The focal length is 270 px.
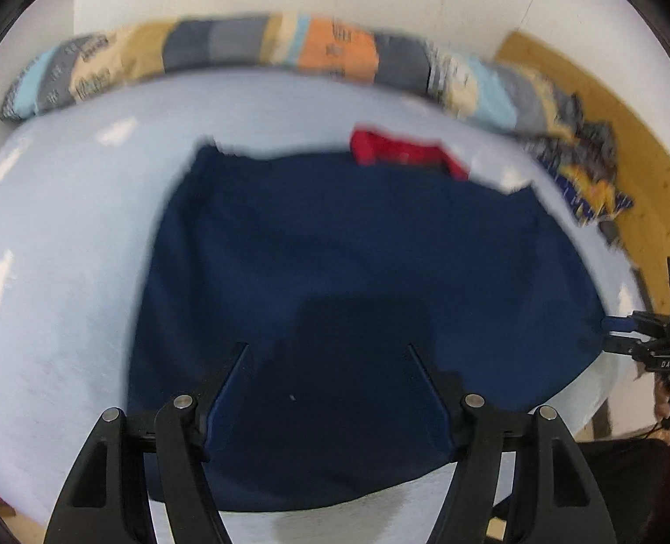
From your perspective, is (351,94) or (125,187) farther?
(351,94)

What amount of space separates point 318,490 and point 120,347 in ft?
0.607

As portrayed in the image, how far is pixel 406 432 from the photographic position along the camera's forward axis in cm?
16.6

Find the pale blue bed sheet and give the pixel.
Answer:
(68, 229)

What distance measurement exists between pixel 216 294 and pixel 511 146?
77.4 centimetres

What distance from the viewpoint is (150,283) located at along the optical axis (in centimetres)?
16.8

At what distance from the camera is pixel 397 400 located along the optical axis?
0.174m

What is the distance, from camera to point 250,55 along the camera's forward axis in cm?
42.9

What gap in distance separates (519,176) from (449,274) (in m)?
0.438

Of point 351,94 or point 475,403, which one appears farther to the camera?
point 351,94

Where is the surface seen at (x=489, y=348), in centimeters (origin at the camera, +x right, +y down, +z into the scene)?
(13.9, 6.8, 20.9)

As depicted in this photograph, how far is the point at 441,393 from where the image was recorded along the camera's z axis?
77 mm

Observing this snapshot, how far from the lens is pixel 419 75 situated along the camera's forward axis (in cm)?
47.9

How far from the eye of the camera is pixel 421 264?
0.237 m

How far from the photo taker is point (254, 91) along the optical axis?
403mm

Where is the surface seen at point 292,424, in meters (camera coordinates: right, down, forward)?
(-0.027, 0.096, 0.150)

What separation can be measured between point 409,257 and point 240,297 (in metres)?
0.147

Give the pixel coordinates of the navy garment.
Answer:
(367, 254)

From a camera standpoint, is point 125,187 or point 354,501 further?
point 125,187
